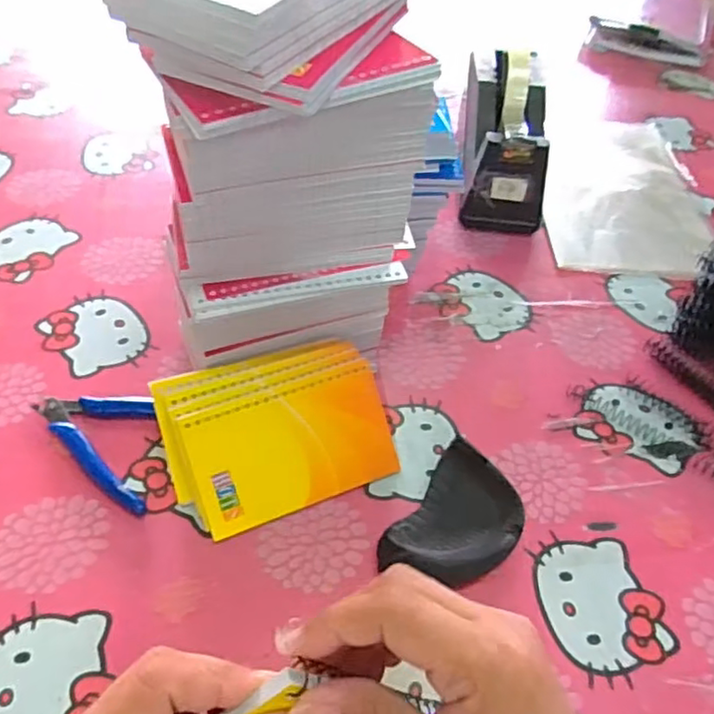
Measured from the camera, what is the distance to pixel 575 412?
1.587 feet

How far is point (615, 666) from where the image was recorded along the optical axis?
0.37m

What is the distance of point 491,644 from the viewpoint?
20.1 centimetres

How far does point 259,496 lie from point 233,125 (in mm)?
229

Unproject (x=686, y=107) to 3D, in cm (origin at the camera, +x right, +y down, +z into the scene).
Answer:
(41.4, -31.4, 80.6)

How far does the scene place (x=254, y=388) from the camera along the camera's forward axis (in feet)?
1.36

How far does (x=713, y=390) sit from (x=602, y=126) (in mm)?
419

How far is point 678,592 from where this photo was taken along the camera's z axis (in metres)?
0.40

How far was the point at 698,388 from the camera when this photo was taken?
49.5cm

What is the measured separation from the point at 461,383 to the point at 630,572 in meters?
0.17

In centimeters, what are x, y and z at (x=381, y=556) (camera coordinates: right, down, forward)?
(1.5, 12.2, 39.2)

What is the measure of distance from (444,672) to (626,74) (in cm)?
89.3

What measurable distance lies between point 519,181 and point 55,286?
1.349ft

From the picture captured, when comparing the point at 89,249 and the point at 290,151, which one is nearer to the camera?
the point at 290,151

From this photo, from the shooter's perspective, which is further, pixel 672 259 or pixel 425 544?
pixel 672 259

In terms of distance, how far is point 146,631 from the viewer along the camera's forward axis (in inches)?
14.49

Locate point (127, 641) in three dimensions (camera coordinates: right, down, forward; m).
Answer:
(-0.130, 0.161, 0.364)

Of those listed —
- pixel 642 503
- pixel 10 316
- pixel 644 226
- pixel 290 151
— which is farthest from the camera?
pixel 644 226

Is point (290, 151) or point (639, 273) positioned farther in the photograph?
point (639, 273)

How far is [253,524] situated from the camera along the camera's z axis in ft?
1.34

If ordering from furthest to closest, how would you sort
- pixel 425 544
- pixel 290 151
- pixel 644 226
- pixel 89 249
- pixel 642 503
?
1. pixel 644 226
2. pixel 89 249
3. pixel 642 503
4. pixel 425 544
5. pixel 290 151

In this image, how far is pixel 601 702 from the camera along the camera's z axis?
357 mm

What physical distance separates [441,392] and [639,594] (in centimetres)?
18.8
